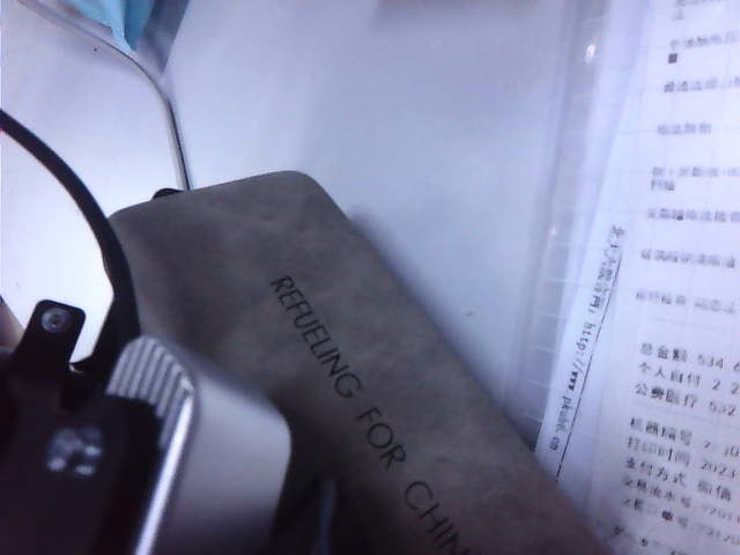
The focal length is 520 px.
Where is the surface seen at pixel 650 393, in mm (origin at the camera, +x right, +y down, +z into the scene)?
(68, 29, 132)

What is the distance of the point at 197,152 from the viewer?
0.802 ft

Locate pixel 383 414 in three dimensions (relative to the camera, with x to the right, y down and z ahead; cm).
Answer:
(0.2, 3.4, 12.9)

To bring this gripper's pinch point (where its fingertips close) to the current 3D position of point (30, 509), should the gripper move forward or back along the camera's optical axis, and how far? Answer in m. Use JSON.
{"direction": "back", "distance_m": 0.022}

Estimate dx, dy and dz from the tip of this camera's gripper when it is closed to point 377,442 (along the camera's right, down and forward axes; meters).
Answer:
(0.009, 0.002, 0.028)

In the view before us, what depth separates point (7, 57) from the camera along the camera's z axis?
360 millimetres

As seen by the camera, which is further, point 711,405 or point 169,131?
point 169,131

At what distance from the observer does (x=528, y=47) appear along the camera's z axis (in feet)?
0.52

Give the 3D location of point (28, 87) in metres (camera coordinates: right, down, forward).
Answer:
(-0.225, -0.122, 0.339)

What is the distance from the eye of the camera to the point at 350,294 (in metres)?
0.15

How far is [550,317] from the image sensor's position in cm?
15.0

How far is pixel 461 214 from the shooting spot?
0.552ft

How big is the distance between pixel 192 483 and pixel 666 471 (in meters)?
0.11

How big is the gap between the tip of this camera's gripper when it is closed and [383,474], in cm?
2.8

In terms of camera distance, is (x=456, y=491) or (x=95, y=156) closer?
(x=456, y=491)

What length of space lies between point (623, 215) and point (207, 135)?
181mm

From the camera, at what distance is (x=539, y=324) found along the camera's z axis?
15.2cm

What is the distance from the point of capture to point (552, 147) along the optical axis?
0.15 metres

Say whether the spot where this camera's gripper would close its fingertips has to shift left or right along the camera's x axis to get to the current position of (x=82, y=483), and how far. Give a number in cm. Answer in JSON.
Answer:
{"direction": "left", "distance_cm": 3.4}

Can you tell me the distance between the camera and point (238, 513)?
8.6cm

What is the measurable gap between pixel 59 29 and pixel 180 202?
24.5 centimetres

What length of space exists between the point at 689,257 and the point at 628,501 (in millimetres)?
64

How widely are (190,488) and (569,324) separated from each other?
0.11 meters

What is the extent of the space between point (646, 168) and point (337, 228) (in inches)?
3.38

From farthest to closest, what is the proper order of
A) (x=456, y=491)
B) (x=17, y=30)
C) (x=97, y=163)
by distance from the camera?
(x=17, y=30) → (x=97, y=163) → (x=456, y=491)

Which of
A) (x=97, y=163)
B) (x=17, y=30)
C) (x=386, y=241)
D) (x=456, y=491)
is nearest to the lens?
(x=456, y=491)
